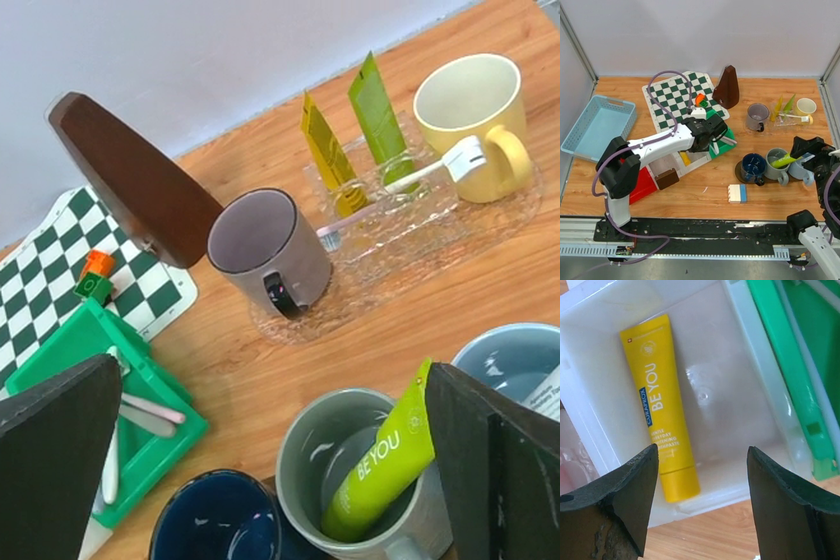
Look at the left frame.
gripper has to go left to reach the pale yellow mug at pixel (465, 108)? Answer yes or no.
No
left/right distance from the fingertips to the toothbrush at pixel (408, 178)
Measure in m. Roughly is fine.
0.09 m to the right or so.
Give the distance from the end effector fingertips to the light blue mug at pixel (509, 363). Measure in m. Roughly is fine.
Distance is 0.21 m.
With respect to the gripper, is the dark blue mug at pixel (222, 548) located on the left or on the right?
left
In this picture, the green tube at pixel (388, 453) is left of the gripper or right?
Hmm, right.
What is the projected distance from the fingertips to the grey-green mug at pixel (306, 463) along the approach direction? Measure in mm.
About 62 mm.
